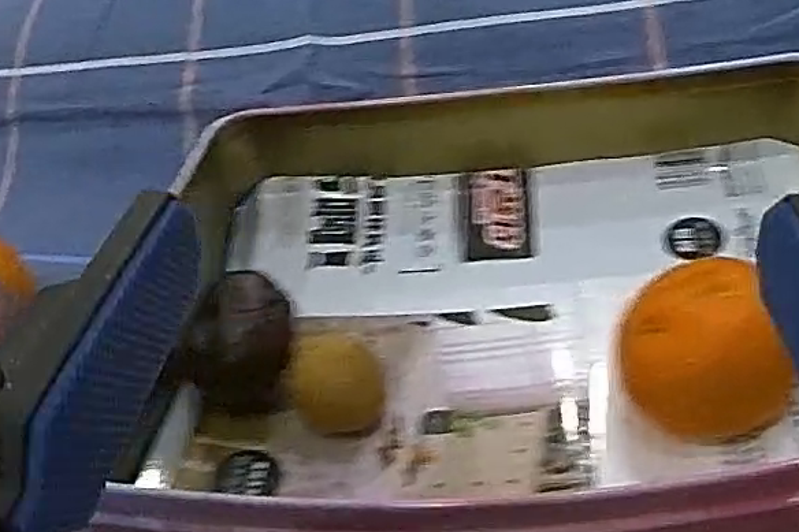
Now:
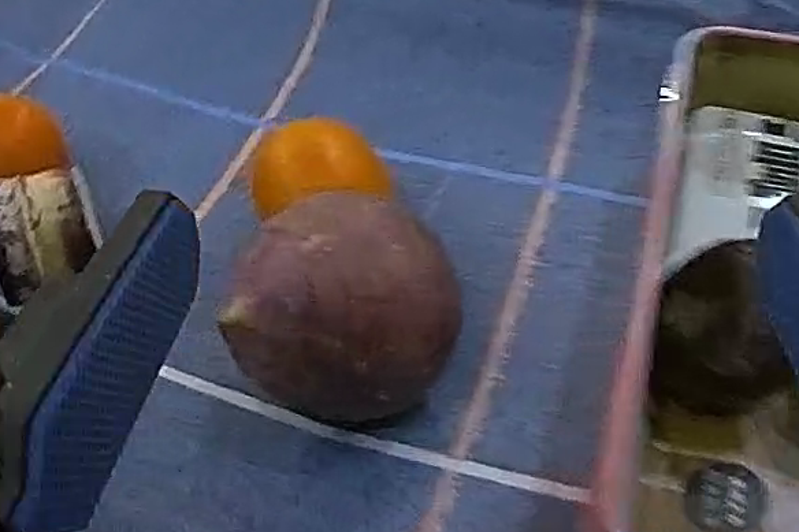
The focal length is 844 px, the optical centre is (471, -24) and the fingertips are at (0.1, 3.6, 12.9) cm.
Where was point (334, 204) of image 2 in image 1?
out of view
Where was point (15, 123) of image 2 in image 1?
out of view
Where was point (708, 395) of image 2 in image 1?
[242, 401]
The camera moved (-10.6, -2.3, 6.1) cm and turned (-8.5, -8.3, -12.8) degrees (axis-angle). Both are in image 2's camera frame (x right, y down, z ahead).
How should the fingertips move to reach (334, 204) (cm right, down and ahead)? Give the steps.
Match in image 1: out of view, so can't triangulate
Depth ≈ 16.4 cm
Right of the camera ≈ -2.8 cm
Down from the camera ≈ 4.6 cm
Offset = (right, down, depth) - fingertips = (-2.8, 4.6, 16.4) - (0.1, 3.6, 12.9) = (-2.9, 1.0, 3.5) cm
Between the fingers? no
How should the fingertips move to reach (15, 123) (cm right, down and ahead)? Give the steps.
Match in image 1: out of view, so can't triangulate
Depth ≈ 20.7 cm
Right of the camera ≈ -12.7 cm
Down from the camera ≈ 4.1 cm
Offset = (right, down, depth) - fingertips = (-12.7, 4.1, 20.7) - (0.1, 3.6, 12.9) = (-12.8, 0.5, 7.8) cm
Between the fingers? no
